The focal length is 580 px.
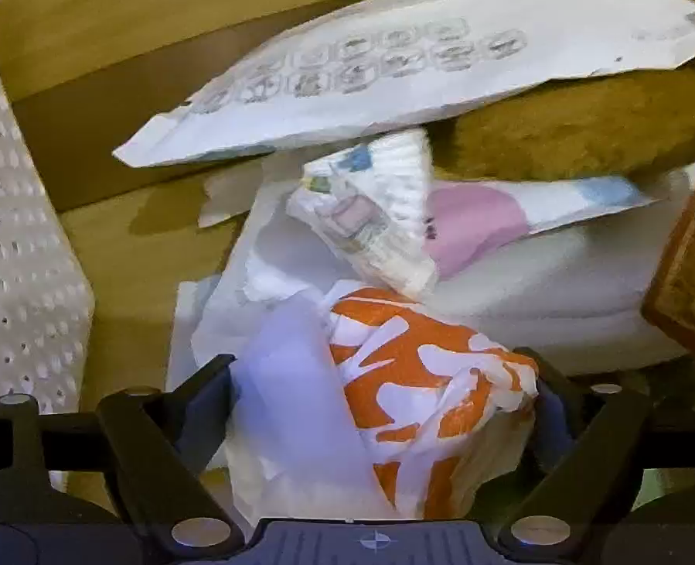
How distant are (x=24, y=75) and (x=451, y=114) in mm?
266

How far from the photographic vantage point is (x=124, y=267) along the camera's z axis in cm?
31.1

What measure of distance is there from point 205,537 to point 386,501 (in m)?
0.050

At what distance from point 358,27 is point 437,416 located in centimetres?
17.7

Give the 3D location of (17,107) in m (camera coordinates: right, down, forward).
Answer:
(-0.210, -0.105, 0.309)

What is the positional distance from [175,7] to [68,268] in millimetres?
154

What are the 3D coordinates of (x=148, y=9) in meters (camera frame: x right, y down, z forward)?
(-0.113, -0.149, 0.282)

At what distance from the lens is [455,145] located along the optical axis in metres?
0.194

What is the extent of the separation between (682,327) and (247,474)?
12.1 cm

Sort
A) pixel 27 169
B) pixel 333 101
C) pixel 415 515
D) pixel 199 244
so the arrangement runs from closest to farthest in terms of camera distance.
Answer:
pixel 415 515, pixel 333 101, pixel 27 169, pixel 199 244

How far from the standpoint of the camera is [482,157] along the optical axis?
18.9 cm

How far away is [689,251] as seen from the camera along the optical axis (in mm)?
138

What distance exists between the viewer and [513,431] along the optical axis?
0.383 ft

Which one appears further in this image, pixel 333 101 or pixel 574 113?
pixel 333 101

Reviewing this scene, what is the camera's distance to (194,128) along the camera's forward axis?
19.9 cm

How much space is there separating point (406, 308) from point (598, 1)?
0.523 ft

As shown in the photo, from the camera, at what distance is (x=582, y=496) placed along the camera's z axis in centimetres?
6.8

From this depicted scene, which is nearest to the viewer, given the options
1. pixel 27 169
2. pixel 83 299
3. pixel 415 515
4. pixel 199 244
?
pixel 415 515

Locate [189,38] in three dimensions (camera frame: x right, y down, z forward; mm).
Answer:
(-91, -137, 298)

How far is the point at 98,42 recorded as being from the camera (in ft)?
0.953

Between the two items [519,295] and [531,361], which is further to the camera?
[519,295]

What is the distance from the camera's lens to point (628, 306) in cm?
16.7

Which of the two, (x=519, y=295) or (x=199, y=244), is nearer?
(x=519, y=295)
